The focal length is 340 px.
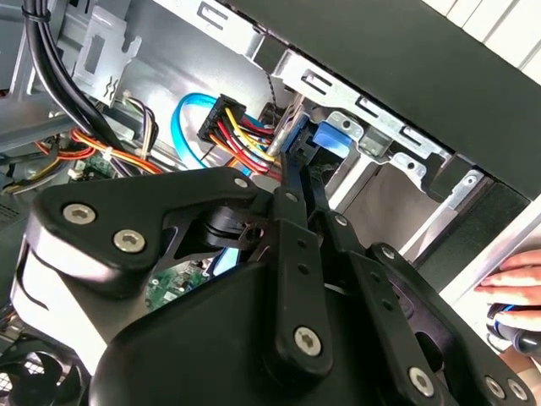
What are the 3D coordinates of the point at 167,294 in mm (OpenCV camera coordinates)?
(-114, 105, 374)

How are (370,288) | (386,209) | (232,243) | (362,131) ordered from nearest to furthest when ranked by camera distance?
(370,288) → (232,243) → (362,131) → (386,209)

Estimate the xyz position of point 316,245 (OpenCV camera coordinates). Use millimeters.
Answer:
(13, 13, 96)

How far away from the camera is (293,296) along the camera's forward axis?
7.3cm

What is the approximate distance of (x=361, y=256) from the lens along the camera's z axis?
10.2 centimetres

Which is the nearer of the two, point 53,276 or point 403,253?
point 53,276

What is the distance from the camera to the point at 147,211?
8.1 centimetres

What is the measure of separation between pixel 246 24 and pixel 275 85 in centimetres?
17.1

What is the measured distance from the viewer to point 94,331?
62 millimetres

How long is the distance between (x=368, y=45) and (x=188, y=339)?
0.375 feet

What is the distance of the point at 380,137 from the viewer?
15.2cm

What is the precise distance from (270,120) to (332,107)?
0.419 ft

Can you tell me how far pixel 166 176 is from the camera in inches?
3.78

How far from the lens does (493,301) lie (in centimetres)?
34.5

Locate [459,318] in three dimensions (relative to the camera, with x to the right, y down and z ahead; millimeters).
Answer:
(57, 35, 99)

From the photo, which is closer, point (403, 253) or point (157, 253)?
point (157, 253)

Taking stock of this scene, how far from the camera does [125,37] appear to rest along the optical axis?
23.4 centimetres

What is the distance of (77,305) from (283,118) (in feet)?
0.486

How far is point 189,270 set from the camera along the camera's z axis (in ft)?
1.169

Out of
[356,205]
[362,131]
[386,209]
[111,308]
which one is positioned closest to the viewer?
[111,308]

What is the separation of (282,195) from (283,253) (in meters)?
0.037

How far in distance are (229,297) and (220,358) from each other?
1.5cm

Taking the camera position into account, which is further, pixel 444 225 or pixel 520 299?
pixel 520 299
